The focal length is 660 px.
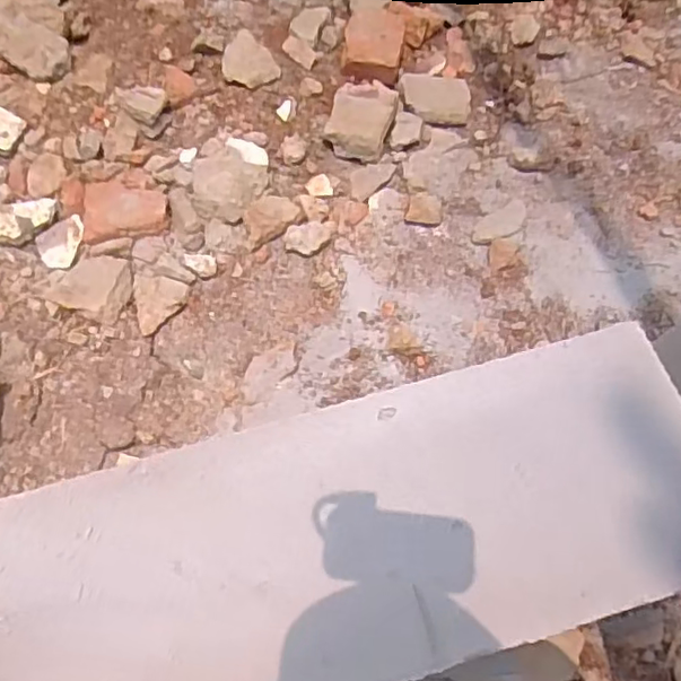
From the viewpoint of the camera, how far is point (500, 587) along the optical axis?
455 millimetres

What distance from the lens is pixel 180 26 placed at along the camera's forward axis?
0.917 metres

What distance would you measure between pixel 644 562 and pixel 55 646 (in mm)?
402

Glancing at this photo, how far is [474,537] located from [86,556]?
27.5cm

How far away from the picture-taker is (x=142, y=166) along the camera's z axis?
833mm

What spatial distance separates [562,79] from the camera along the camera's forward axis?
0.897m

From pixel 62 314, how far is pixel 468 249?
48.0cm

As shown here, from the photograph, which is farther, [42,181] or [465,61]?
[465,61]

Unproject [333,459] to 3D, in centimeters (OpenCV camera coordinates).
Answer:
(-0.5, 8.8, 49.4)

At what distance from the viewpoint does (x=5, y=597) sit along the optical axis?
0.456m

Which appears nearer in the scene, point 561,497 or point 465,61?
point 561,497

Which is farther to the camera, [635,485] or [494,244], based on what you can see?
[494,244]

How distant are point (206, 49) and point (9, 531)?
683mm

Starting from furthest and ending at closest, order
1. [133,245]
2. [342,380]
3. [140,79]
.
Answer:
1. [140,79]
2. [133,245]
3. [342,380]

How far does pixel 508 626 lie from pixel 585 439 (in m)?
0.146

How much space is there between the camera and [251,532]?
0.473 metres

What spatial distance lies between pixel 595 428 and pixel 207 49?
0.713 meters

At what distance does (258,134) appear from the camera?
85.6cm

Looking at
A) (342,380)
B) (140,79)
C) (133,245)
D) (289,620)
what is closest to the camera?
(289,620)

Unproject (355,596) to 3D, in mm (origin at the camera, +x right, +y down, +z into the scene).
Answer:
(10, 175, 454)

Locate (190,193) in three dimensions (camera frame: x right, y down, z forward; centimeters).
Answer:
(-18.5, -18.1, 81.5)

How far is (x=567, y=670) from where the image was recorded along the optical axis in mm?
589

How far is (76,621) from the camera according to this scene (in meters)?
0.449
